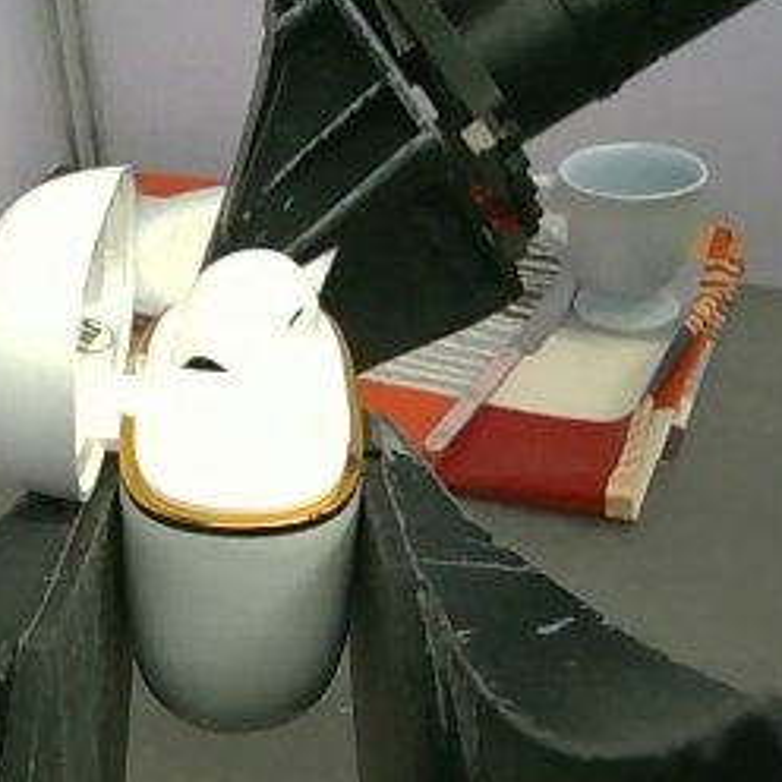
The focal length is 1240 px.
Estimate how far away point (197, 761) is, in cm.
50.0
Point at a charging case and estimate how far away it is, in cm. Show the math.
Pixel: (228, 414)
Opposite edges: (20, 199), (345, 633)
Size in pixels = sqrt((345 - 20)^2 + (633 - 199)^2) = 542 px
Physical size ≈ 5.3 cm
Distance from the camera = focal length * physical size / size in pixels = 1240 * 5.3 / 542 = 12.1 cm
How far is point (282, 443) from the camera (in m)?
0.115
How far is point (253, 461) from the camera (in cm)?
11.3
